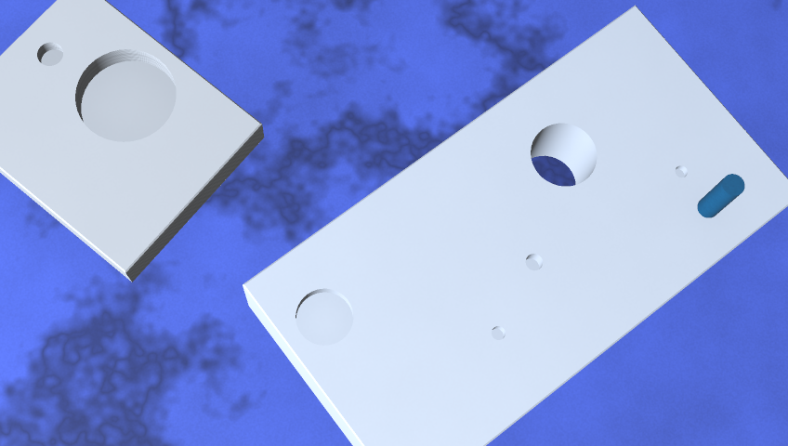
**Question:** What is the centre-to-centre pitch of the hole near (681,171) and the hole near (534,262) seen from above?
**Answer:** 5.9 cm

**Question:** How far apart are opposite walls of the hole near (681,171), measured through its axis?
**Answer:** 0.4 cm

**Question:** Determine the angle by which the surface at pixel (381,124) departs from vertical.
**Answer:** 90°

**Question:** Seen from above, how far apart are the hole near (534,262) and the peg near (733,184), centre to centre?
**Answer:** 6.1 cm

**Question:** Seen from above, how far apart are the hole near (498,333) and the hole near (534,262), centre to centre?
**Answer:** 2.6 cm

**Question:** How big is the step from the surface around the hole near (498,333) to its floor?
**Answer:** 0.4 cm

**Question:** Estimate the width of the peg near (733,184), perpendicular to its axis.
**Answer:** 0.7 cm

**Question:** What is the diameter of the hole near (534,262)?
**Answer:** 0.6 cm

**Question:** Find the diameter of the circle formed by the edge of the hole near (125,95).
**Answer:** 3.4 cm

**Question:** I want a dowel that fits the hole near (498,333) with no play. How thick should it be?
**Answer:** 0.4 cm

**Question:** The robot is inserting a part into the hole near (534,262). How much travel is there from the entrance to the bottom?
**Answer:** 0.7 cm

